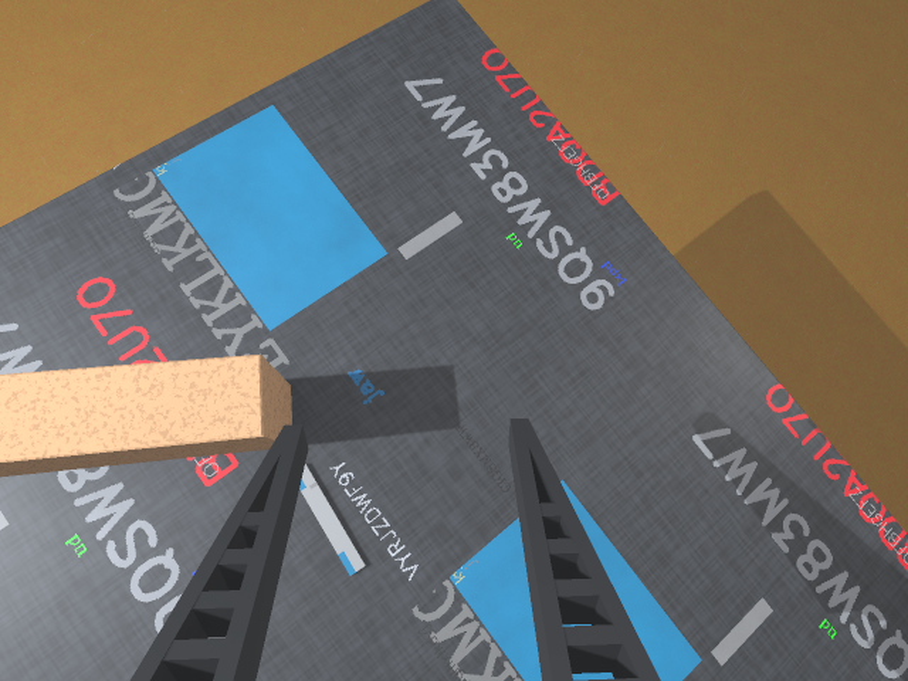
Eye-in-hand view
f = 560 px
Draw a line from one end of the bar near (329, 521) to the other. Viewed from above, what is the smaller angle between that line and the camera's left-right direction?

57 degrees

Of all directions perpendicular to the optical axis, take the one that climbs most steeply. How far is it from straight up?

74 degrees

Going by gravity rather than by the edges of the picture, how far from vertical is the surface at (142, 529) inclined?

90 degrees

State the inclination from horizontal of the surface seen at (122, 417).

0 degrees

